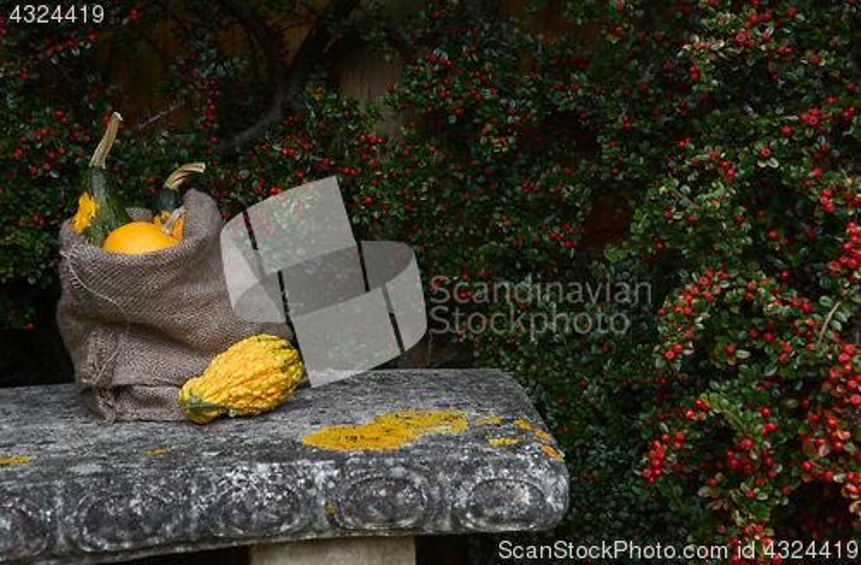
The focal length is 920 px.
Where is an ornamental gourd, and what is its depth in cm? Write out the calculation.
Pixel: (100, 193)
Edges: (95, 243), (114, 112)
Size in the image = √((114 - 95)² + (243 - 112)²) = 132 px
Physical size ≈ 15.4 cm
Distance from the camera = focal length × physical size / size in the image = 920 × 15.4 / 132 = 107.3 cm
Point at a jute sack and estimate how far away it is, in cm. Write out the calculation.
Pixel: (148, 316)
Edges: (90, 407), (217, 209)
Size in the image = √((217 - 90)² + (407 - 209)²) = 235 px
Physical size ≈ 26.5 cm
Distance from the camera = focal length × physical size / size in the image = 920 × 26.5 / 235 = 103.7 cm
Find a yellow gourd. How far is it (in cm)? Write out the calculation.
Pixel: (243, 379)
Edges: (185, 407), (298, 355)
Size in the image = √((298 - 185)² + (407 - 355)²) = 124 px
Physical size ≈ 13.8 cm
Distance from the camera = focal length × physical size / size in the image = 920 × 13.8 / 124 = 102.4 cm
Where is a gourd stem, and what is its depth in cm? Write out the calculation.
Pixel: (105, 142)
Edges: (95, 166), (117, 112)
Size in the image = √((117 - 95)² + (166 - 112)²) = 58 px
Physical size ≈ 6.9 cm
Distance from the camera = focal length × physical size / size in the image = 920 × 6.9 / 58 = 109.4 cm
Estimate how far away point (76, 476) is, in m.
0.865
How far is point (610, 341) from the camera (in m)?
1.333
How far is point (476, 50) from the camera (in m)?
1.338
